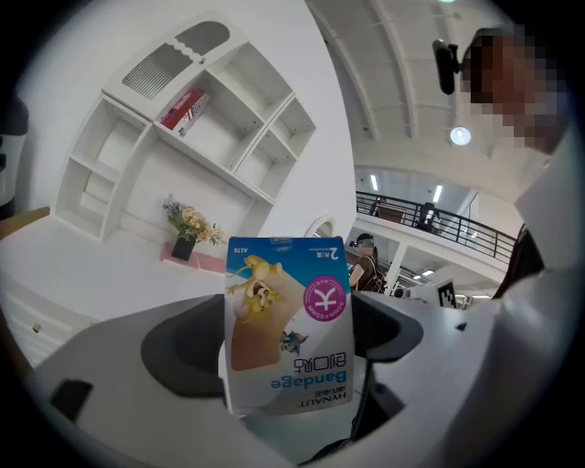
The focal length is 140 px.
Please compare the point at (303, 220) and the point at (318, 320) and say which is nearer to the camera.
It looks like the point at (318, 320) is nearer.
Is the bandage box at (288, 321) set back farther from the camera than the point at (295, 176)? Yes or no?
no
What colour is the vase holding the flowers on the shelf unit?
The vase is black.
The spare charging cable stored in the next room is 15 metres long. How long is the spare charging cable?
The spare charging cable is 15 metres long.
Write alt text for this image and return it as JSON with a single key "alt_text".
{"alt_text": "Wide-angle view of a gripper holding an upside-down box in front of a white shelf unit, with a railed upper level in the background."}
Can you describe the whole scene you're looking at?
A gripper is holding up a small printed carton in a bright indoor space. Behind it on the left is a white shelf unit with a red box and a bunch of flowers, and on the right there is an upper level with a dark railing under a white ceiling. One patch at the upper right has been pixelated.
